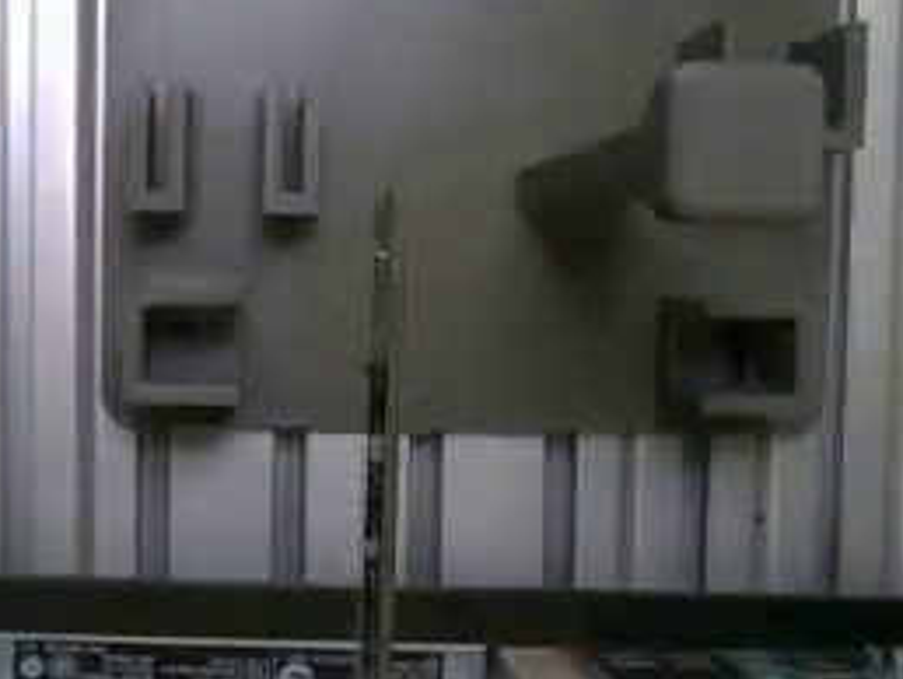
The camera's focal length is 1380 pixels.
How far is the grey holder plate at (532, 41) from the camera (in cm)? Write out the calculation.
Actual size: about 19.9 cm
Endpoints: (107, 33), (860, 48)
Size in the image = sqrt((860 - 107)^2 + (48 - 33)^2) = 753 px
Distance = focal length * actual size / size in the image = 1380 * 19.9 / 753 = 36.5 cm
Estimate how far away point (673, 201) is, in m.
0.253
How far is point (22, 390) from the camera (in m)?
0.393
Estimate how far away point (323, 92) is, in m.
0.385
